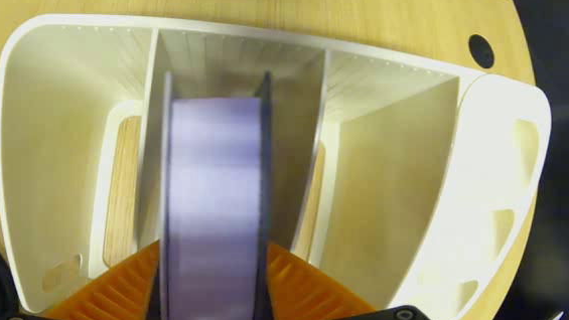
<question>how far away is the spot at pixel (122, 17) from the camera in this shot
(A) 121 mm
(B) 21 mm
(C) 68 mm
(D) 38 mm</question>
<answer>A</answer>
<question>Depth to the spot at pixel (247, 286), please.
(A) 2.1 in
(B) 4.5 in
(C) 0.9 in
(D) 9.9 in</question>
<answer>B</answer>
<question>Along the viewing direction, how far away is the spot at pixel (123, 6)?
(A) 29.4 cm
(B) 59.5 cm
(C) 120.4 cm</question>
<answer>A</answer>
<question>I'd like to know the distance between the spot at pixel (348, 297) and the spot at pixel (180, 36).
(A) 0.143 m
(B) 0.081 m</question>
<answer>A</answer>
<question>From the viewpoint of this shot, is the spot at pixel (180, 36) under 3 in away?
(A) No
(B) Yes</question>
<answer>A</answer>
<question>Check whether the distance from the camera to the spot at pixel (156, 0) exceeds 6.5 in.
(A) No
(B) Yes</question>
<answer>B</answer>
